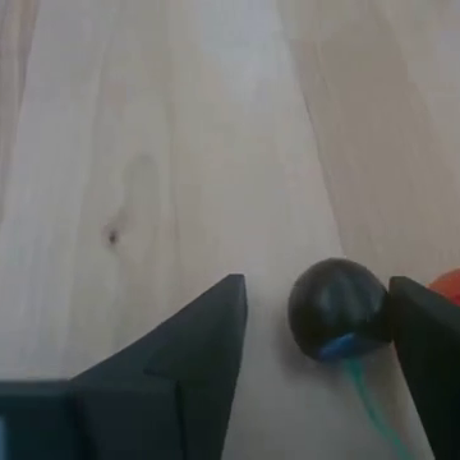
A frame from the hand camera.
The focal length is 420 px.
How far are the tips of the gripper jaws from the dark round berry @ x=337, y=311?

Approximately 0.011 meters.

